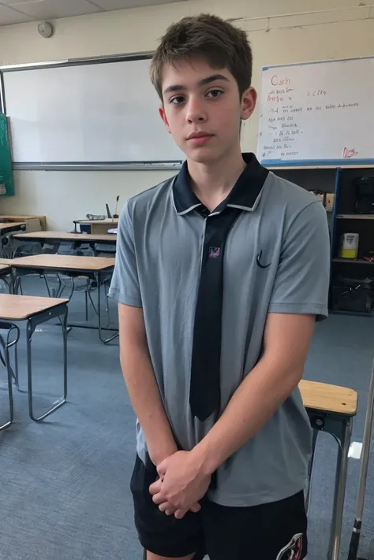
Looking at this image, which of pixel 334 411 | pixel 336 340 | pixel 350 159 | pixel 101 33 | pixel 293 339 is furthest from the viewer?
pixel 101 33

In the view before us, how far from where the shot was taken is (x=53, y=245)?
4.93 metres

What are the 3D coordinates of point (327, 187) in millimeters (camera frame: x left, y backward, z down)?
(-1616, -4871, -1065)

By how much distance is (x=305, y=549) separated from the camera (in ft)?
2.75

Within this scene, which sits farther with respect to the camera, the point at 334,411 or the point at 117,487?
the point at 117,487

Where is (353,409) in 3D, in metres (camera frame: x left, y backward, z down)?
(-0.46, -1.18, 0.36)

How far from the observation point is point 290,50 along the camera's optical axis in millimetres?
4734

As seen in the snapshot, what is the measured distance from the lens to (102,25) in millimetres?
5438

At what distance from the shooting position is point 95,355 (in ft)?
10.8

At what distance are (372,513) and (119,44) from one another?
563cm

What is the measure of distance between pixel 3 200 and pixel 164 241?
6427 millimetres

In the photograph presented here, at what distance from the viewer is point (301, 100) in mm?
4586

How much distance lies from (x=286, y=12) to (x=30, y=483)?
5113 millimetres

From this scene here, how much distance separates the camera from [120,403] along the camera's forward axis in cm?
254

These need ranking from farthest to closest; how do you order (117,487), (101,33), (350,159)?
(101,33) → (350,159) → (117,487)

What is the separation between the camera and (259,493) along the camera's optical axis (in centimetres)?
75

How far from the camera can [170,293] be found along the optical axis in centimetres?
79

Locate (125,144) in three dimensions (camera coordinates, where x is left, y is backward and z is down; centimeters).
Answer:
(82, -559, -180)

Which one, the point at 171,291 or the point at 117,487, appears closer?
the point at 171,291

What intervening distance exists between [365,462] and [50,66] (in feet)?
20.1

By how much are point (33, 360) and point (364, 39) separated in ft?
15.0

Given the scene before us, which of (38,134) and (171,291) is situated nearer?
(171,291)

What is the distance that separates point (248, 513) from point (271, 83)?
4.81m
